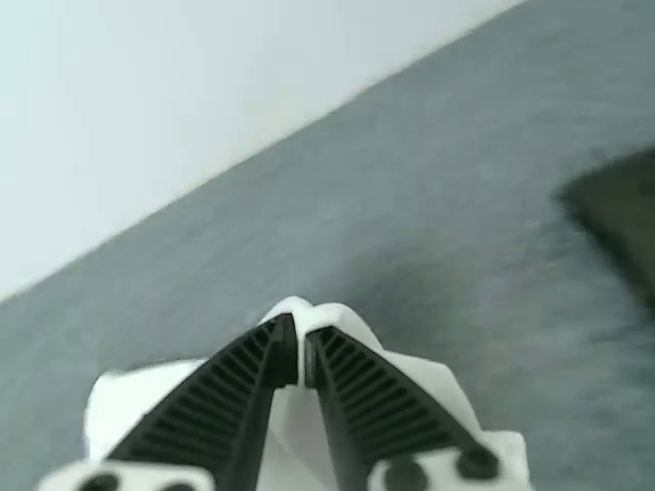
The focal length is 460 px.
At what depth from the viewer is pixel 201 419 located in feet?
0.294

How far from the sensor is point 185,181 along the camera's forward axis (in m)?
0.455

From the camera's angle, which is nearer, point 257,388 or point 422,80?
point 257,388

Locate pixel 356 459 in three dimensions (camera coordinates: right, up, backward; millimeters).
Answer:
(5, -38, -82)

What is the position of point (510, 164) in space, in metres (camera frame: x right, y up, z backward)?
(0.160, 0.072, -0.402)

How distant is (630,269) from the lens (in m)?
0.299

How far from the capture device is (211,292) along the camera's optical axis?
1.273ft

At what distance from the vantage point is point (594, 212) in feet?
1.054

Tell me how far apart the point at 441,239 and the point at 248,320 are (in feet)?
0.550

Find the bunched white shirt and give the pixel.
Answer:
(425, 384)

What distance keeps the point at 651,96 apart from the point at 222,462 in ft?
1.599

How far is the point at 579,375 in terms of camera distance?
0.965 feet

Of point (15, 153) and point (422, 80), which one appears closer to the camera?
point (15, 153)

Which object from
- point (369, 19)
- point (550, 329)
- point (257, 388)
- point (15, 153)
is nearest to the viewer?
point (257, 388)

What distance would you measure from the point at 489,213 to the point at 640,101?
0.183 metres

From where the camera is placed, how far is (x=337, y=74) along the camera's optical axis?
0.476 metres

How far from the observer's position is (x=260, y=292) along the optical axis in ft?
1.240

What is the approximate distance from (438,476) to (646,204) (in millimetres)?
321
